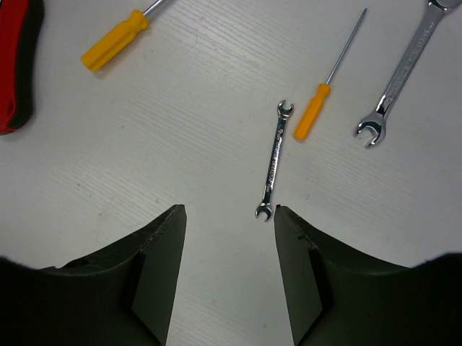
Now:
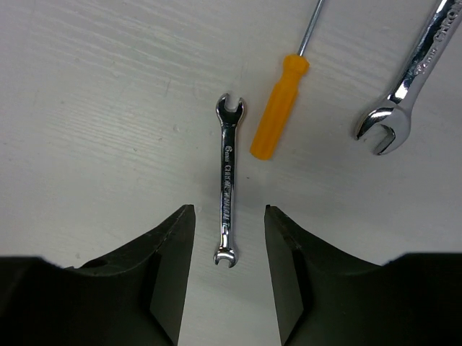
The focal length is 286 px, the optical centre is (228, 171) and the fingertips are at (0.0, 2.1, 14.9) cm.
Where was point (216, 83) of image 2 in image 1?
[279, 93]
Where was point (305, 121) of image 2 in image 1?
[326, 122]
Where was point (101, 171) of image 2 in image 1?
[196, 140]
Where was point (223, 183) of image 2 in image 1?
[272, 154]
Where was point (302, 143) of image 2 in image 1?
[323, 135]
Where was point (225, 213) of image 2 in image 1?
[270, 176]
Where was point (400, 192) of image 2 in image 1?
[381, 177]
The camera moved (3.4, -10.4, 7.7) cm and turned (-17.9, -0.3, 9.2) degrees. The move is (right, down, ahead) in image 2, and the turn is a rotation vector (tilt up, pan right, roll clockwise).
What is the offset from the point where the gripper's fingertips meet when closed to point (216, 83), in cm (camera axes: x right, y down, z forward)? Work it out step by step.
Same point in image 1: (279, 93)
Lens distortion: small
With the camera's turn undone = (279, 93) rotated by (17.9, 0.3, -9.2) degrees = (266, -25)
Disparity in y = -25 - 83 = -108 px
Pixels from centre = -25 - 171 = -196 px
Depth = (focal length × move down - pixels from centre × move ahead) / disparity = (286 × (-10.4) - (-196) × 7.7) / (-108) = (-2974.4 - (-1509.2)) / (-108) = -1465.2 / (-108) = 13.6 cm
Right of the camera = (x - centre x) × depth / focal length = (216 - 228) × 13.6 / 286 = -0.6 cm
Down from the camera = (y - centre y) × depth / focal length = (83 - 171) × 13.6 / 286 = -4.2 cm
Offset = (right, down, depth) - fingertips = (-0.6, -4.2, 13.6) - (0.0, 2.1, 14.9) = (-0.6, -6.3, -1.3) cm
Between the fingers? no
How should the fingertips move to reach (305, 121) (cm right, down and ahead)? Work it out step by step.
Same point in image 1: (326, 122)
Lens distortion: small
With the camera's turn undone = (326, 122) rotated by (17.9, 0.3, -9.2) degrees = (322, 3)
Disparity in y = 3 - 121 = -118 px
Pixels from centre = 3 - 171 = -168 px
Depth = (focal length × move down - pixels from centre × move ahead) / disparity = (286 × (-10.4) - (-168) × 7.7) / (-118) = (-2974.4 - (-1293.6)) / (-118) = -1680.8 / (-118) = 14.2 cm
Right of the camera = (x - centre x) × depth / focal length = (305 - 228) × 14.2 / 286 = 3.8 cm
Down from the camera = (y - centre y) × depth / focal length = (121 - 171) × 14.2 / 286 = -2.5 cm
Offset = (right, down, depth) - fingertips = (3.8, -2.5, 14.2) - (0.0, 2.1, 14.9) = (3.8, -4.6, -0.7) cm
Between the fingers? no
